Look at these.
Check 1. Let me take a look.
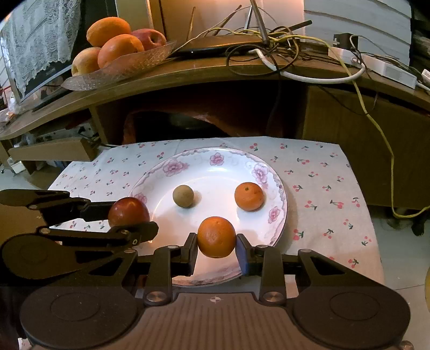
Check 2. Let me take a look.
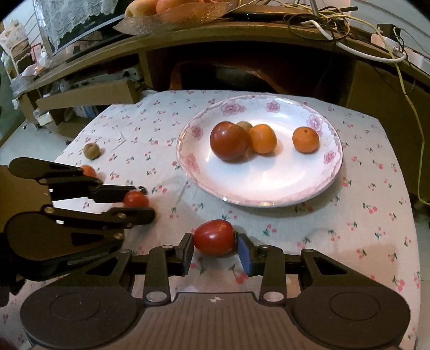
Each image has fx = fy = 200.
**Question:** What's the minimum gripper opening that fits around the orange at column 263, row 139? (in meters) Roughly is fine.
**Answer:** Around 0.03m.

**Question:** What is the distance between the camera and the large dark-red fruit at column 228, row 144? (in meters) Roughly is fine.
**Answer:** Around 0.20m.

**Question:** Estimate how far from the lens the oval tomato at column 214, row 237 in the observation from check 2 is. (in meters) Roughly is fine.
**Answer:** Around 0.13m.

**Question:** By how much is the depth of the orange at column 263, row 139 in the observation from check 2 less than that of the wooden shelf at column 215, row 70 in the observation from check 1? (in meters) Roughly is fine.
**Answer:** 0.04m.

